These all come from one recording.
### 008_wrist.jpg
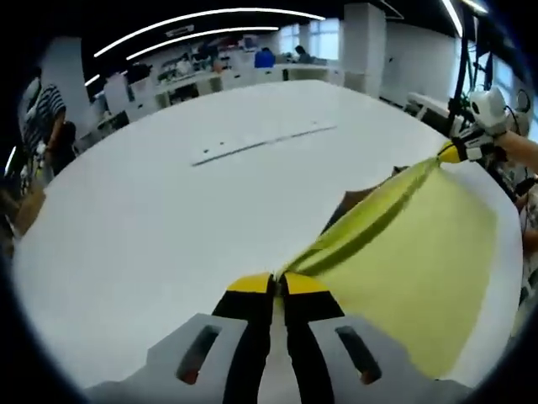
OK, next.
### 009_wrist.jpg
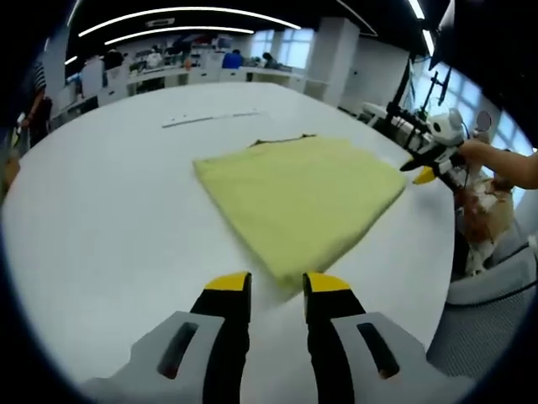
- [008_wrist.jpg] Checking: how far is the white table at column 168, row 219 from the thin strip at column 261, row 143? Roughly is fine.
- 19 cm
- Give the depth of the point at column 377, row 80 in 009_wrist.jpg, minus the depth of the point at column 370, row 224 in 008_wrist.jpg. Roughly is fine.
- 299 cm
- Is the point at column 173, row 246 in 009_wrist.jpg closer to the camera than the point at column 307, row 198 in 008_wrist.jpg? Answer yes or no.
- Yes
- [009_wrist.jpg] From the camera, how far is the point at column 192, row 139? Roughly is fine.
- 29 cm
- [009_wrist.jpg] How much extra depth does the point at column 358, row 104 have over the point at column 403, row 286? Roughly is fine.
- 367 cm
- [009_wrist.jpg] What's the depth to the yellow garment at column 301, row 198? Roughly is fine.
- 22 cm
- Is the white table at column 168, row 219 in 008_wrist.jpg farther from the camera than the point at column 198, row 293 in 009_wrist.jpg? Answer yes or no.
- Yes
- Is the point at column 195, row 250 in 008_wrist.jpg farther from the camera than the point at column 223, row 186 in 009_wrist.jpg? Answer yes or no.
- No
